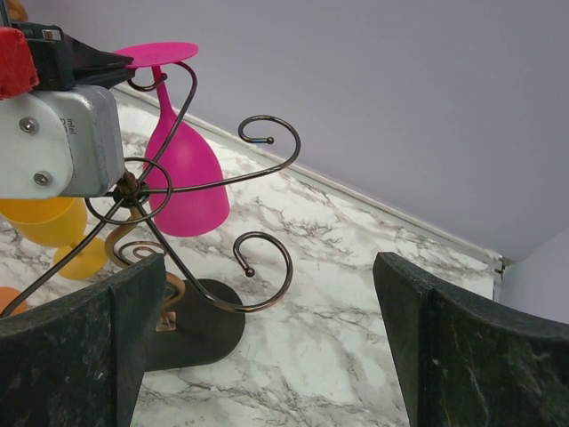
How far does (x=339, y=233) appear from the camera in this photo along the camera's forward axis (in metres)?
0.636

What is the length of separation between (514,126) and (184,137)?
45.1 cm

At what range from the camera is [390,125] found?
567 millimetres

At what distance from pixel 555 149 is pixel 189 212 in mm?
506

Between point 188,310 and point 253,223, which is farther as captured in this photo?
point 253,223

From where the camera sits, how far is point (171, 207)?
0.333 meters

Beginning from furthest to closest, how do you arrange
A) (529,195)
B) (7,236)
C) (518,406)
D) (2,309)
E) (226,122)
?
(226,122) → (529,195) → (7,236) → (2,309) → (518,406)

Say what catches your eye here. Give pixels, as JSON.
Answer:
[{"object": "glass", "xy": [182, 178]}]

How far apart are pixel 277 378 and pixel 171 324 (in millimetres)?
166

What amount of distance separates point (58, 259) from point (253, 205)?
0.317m

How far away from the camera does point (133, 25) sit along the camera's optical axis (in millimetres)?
621

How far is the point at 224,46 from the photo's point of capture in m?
0.581

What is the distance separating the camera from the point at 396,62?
48.9cm

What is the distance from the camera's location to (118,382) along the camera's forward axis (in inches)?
4.09

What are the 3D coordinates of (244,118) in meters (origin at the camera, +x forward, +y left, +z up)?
(0.681, 0.082, 0.187)

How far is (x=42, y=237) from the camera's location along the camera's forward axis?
0.404 m

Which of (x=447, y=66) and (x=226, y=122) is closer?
(x=447, y=66)

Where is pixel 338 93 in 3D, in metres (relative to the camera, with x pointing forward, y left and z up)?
(0.562, -0.084, 0.195)
